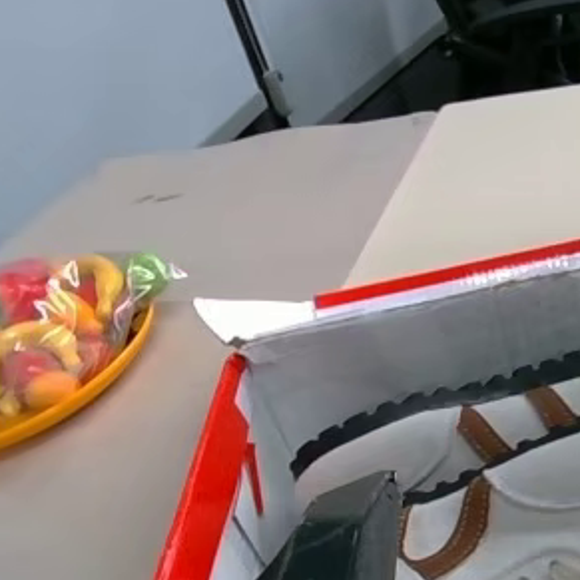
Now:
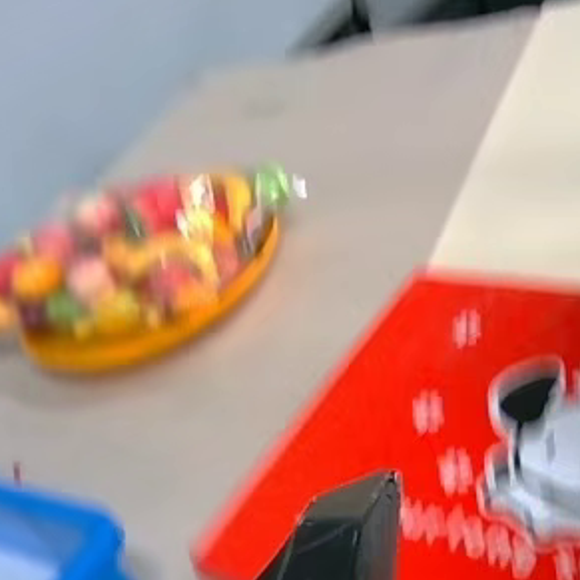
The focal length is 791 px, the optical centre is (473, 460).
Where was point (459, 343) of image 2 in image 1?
moved
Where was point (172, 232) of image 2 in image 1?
[32, 315]
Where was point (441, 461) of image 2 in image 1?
hidden
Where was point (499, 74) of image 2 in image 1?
[394, 165]
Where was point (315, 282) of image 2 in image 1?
[189, 368]
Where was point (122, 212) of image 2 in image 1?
out of view
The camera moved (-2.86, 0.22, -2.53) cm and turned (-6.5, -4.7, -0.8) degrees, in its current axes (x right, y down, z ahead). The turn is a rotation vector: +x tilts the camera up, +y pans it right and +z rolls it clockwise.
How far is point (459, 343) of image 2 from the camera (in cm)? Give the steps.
In image 1: it moved, so can't triangulate
Estimated depth ≈ 28.2 cm
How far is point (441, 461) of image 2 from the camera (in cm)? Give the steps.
In image 1: hidden, so can't triangulate
Estimated depth ≈ 24.7 cm
